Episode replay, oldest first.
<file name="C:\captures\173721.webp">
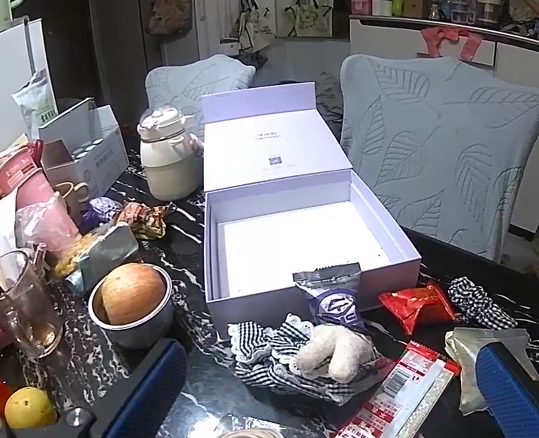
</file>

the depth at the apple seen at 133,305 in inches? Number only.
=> 12.4
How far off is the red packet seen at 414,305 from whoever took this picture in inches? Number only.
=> 12.4
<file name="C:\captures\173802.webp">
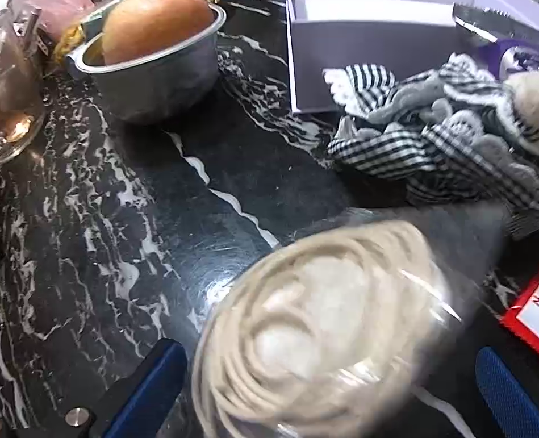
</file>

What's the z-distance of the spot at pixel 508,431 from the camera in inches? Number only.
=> 2.6
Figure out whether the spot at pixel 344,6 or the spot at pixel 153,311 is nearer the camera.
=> spot at pixel 153,311
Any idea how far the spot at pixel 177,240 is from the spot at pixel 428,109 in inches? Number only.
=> 4.7
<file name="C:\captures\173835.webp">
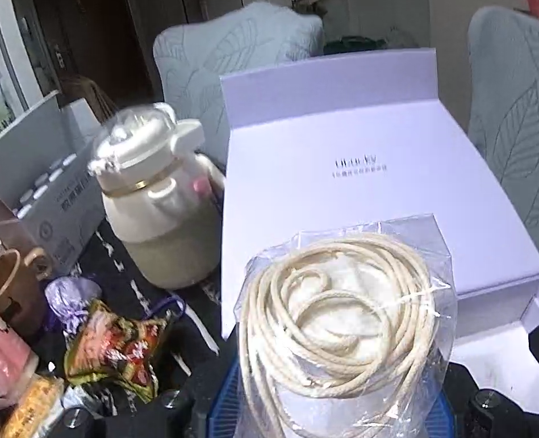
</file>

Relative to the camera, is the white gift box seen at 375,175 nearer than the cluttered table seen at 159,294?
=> yep
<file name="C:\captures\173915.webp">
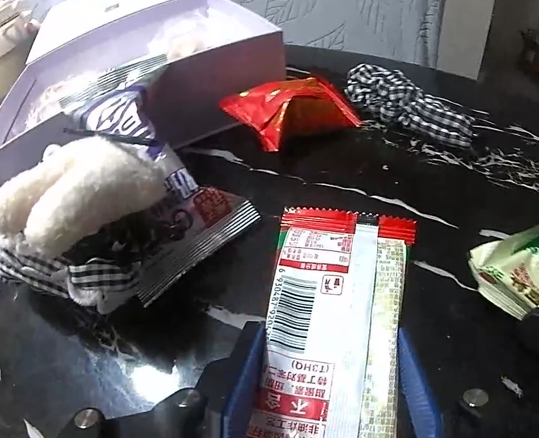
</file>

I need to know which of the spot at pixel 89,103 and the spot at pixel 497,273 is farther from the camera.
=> spot at pixel 89,103
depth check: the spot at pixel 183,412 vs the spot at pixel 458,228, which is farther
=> spot at pixel 458,228
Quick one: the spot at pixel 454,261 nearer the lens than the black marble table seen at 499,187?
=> yep
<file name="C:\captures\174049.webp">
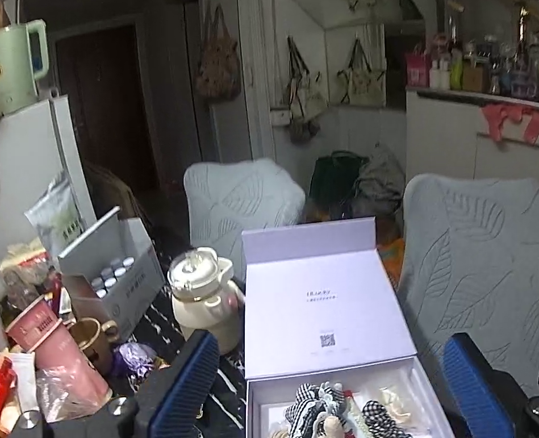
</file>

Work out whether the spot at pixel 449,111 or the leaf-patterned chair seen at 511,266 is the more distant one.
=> spot at pixel 449,111
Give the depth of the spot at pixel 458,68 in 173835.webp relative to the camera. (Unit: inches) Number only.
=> 50.2
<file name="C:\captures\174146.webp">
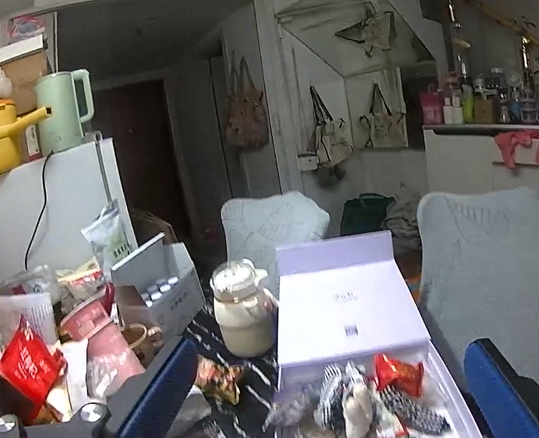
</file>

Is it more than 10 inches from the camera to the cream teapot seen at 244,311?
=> yep
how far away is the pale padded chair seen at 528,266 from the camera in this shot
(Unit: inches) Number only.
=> 20.0
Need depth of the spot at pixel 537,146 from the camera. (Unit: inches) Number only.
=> 44.3
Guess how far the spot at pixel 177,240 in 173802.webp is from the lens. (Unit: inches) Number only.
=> 6.1
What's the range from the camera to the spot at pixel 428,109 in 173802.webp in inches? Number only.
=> 4.5
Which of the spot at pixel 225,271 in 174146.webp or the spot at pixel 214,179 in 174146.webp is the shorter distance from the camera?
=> spot at pixel 225,271 in 174146.webp
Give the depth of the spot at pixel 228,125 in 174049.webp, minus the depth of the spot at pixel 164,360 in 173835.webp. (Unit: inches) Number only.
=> 81.2
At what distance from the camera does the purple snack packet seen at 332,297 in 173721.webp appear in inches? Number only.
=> 11.7
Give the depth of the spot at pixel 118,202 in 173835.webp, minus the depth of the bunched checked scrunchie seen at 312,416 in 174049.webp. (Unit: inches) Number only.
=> -2.2
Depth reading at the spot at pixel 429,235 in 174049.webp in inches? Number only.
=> 23.5
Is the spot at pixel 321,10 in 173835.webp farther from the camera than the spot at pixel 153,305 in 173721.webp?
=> yep
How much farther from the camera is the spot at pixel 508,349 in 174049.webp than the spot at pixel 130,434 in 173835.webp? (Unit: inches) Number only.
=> 15.9
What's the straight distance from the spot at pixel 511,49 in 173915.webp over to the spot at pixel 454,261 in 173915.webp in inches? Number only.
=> 103.3
